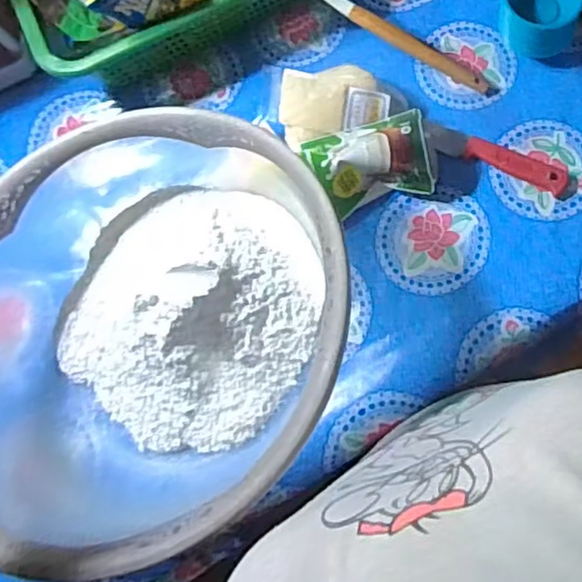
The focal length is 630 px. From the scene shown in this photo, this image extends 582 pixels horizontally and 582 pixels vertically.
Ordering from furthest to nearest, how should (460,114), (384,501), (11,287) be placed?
(11,287) → (460,114) → (384,501)

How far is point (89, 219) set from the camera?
62.8cm

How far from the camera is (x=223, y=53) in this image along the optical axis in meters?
0.639

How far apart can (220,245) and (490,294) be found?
0.225 meters

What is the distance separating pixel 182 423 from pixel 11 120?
1.162 ft

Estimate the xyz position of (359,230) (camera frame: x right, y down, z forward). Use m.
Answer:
(0.063, -0.057, 0.571)

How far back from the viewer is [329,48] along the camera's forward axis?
0.625 meters

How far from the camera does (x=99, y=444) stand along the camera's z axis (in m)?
0.585

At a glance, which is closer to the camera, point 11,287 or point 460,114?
point 460,114

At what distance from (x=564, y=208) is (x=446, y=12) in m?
0.243

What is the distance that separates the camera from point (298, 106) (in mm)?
567

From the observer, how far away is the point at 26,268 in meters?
0.633

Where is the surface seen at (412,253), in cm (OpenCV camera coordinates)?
(10.8, -3.4, 55.2)

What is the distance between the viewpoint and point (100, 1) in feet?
1.777

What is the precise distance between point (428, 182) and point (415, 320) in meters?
0.117

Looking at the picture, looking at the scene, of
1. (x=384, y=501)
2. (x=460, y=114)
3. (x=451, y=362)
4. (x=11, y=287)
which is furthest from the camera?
(x=11, y=287)

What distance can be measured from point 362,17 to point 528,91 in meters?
0.176

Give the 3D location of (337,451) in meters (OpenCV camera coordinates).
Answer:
(0.042, 0.117, 0.533)

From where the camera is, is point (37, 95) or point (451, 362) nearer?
point (451, 362)

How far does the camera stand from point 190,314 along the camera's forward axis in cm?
51.6

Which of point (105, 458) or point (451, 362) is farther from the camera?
point (105, 458)

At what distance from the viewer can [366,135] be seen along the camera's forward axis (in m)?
0.548

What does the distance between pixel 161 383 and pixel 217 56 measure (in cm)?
31.4
